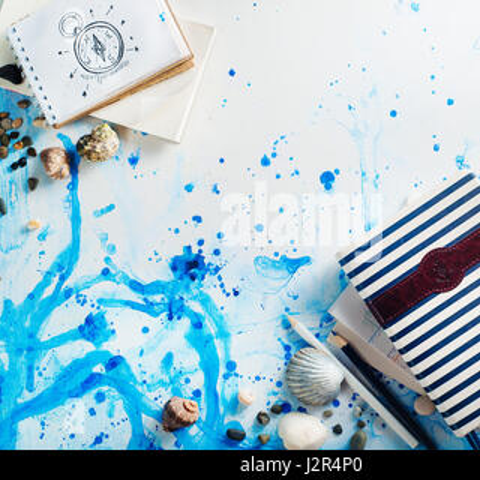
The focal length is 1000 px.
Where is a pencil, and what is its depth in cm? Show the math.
Position in the image: (357, 386)
Edges: (290, 318), (416, 446)
Size in pixels = √((416 - 290)² + (446 - 318)²) = 180 px
True size ≈ 17.4 cm
Distance from the camera = focal length · true size / size in pixels = 1000 · 17.4 / 180 = 96.7 cm
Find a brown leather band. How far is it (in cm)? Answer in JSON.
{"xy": [441, 270], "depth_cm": 92.3}
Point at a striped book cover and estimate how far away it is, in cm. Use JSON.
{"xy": [462, 303], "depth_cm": 92.8}
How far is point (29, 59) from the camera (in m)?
0.98
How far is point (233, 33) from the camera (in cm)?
99.9
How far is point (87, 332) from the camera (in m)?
0.99
